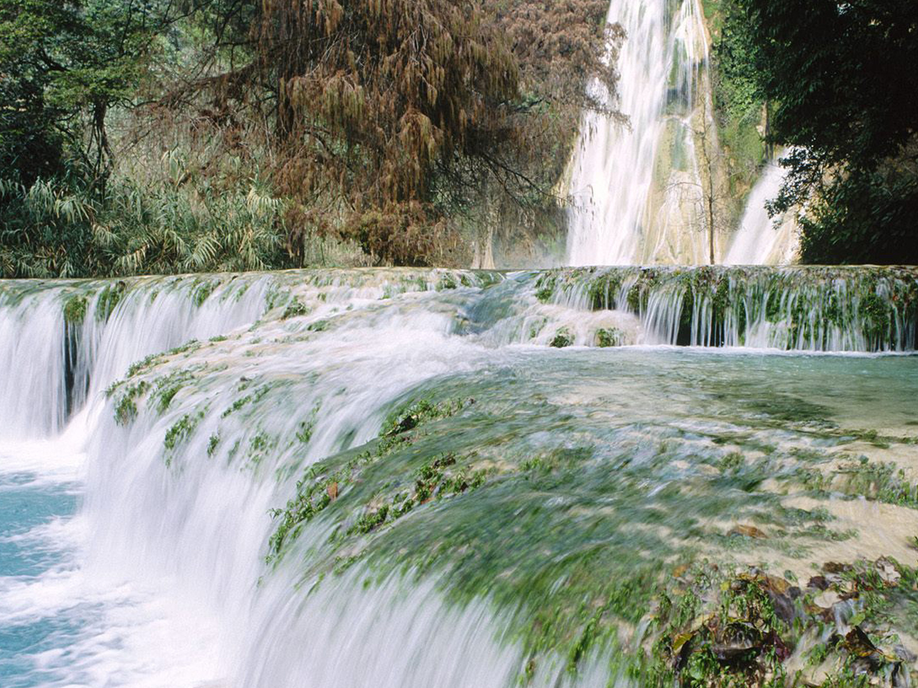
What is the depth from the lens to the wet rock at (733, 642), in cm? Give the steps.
Edges: (711, 644), (762, 644)
Real size across the line of sight ≈ 13.1 cm
Size in pixels = 762 − 711 = 51 px
Focal length ≈ 890 px
Depth = focal length × real size / size in pixels = 890 × 13.1 / 51 = 228.6 cm
